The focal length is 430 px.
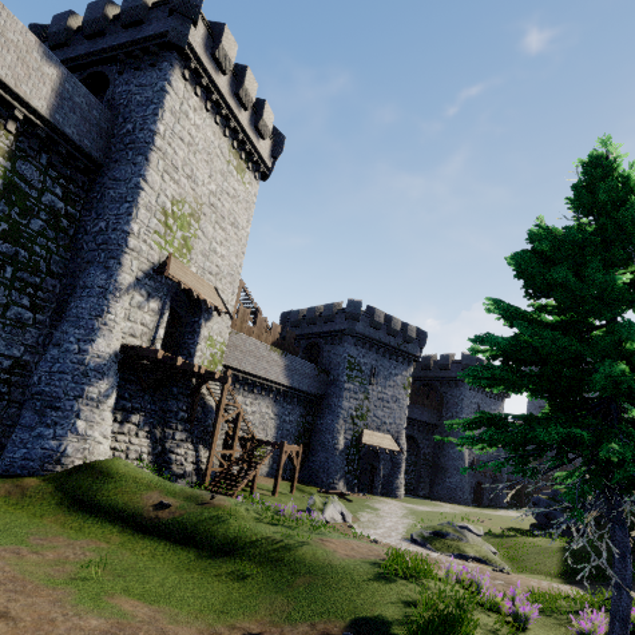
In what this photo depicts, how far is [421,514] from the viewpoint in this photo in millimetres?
32595

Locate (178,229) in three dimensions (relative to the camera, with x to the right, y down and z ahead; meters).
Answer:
(-6.97, -4.32, 21.00)

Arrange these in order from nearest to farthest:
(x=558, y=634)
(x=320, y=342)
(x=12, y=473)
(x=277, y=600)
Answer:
(x=277, y=600) → (x=558, y=634) → (x=12, y=473) → (x=320, y=342)

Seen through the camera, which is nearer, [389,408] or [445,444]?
[389,408]

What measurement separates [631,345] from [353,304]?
32.1 m

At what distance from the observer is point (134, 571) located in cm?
956

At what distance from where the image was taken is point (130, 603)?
778 centimetres

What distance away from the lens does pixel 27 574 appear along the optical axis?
313 inches

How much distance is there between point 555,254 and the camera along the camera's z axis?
9.54 metres

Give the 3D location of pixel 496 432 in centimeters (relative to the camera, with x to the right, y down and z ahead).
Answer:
(334, 221, 834)

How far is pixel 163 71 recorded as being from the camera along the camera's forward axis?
20.1 m

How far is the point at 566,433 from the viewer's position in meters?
7.71

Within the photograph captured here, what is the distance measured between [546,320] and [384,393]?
33.3m

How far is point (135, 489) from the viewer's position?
14028 millimetres

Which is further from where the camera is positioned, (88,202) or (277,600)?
(88,202)

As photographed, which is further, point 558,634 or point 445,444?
point 445,444

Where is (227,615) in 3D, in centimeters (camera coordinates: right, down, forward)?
(-183, 608, 810)

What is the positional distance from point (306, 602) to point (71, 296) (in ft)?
50.6

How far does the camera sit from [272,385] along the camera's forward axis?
33148 mm

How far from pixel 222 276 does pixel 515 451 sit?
63.8ft

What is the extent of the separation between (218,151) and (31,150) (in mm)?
9856

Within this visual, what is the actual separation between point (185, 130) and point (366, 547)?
20.0 meters

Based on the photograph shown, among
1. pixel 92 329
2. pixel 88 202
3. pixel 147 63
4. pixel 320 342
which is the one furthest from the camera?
pixel 320 342
